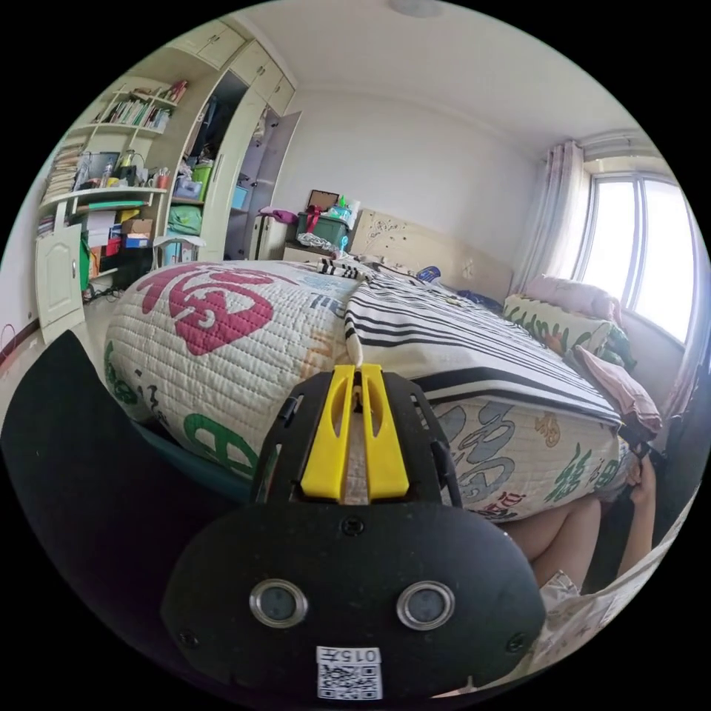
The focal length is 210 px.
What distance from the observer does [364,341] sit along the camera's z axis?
0.263m

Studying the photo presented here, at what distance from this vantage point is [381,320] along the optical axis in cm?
31.4

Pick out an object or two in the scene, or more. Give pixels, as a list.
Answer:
- headboard [422,248]
- shirt [444,337]
- quilt [215,326]
